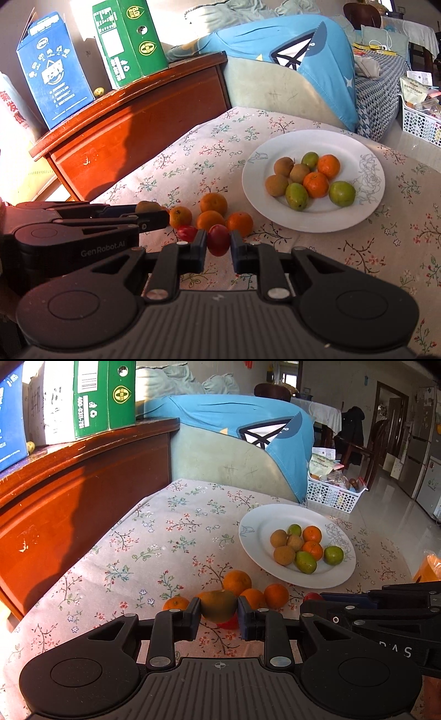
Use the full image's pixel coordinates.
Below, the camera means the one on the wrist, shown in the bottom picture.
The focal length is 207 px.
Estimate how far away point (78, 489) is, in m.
0.241
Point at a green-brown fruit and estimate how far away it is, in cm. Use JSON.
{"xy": [219, 600], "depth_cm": 14.7}
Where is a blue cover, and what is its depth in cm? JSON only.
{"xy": [234, 416], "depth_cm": 35.8}
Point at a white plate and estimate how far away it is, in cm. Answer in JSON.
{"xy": [259, 537], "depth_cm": 32.2}
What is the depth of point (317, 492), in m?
1.165
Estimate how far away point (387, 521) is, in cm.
120.6
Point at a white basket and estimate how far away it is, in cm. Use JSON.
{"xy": [330, 493], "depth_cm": 113.0}
